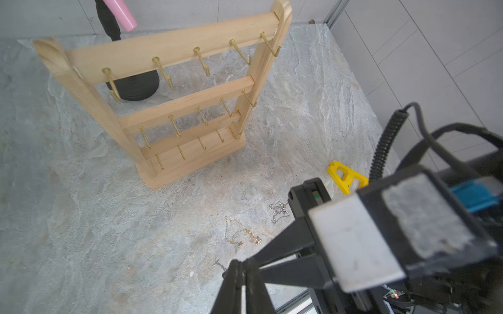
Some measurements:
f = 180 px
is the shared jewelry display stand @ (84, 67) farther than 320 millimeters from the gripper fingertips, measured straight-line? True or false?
False
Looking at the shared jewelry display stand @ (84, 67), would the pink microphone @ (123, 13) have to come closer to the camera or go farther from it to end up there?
Closer
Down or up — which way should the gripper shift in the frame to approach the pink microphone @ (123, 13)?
Up
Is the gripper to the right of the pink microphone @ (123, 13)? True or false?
True
